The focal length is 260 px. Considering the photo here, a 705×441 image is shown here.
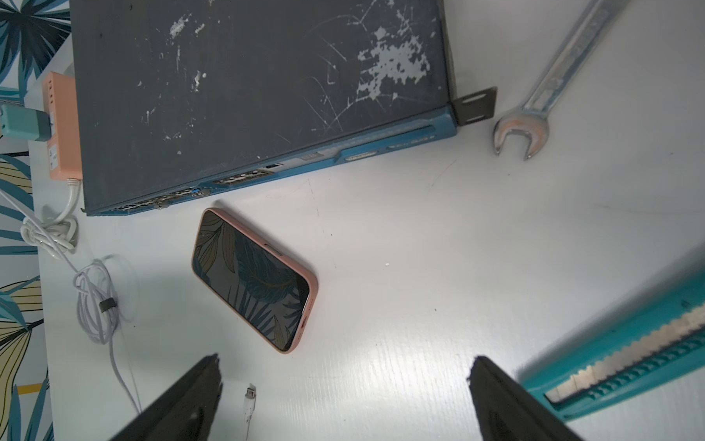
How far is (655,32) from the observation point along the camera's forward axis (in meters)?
0.132

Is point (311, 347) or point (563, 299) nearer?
point (563, 299)

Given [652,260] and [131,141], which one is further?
[131,141]

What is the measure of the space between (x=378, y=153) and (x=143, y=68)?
0.856 feet

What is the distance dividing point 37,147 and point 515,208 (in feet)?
2.770

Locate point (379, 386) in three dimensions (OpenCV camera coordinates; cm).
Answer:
(2.0, 11.7, 20.0)

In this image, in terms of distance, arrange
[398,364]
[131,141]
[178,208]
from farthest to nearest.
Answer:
[178,208] > [131,141] > [398,364]

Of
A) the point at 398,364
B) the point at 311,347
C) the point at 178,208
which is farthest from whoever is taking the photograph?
the point at 178,208

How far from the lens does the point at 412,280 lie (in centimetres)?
18.7

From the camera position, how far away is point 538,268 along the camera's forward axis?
0.510ft

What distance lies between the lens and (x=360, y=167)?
203 mm

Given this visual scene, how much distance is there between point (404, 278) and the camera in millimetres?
190

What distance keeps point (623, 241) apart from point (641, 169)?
34 mm

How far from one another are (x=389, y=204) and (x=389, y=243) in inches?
1.05

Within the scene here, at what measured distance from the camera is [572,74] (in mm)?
145

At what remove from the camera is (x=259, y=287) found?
24.0cm

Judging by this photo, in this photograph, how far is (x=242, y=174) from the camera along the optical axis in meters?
0.224

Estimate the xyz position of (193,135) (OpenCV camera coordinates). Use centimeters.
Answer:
(-14.0, -6.9, 22.5)

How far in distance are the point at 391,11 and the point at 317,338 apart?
0.729 feet

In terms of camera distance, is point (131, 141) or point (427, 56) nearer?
point (427, 56)

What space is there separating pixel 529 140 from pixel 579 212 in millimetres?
45

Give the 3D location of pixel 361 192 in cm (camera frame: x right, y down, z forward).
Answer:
(0.7, -2.0, 20.2)

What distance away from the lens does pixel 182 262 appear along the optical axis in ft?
1.016
